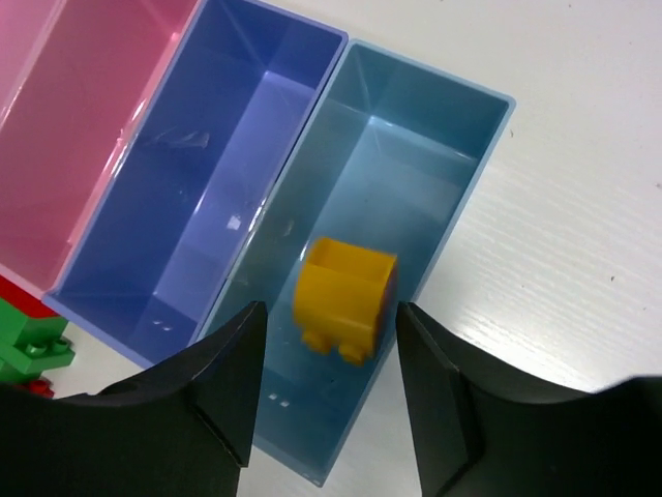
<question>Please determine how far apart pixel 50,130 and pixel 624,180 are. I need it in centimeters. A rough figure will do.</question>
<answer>About 31 cm.</answer>
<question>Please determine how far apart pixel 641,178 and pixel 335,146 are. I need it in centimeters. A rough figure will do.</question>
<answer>About 16 cm.</answer>
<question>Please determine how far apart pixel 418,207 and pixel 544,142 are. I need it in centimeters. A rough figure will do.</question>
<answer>About 8 cm.</answer>
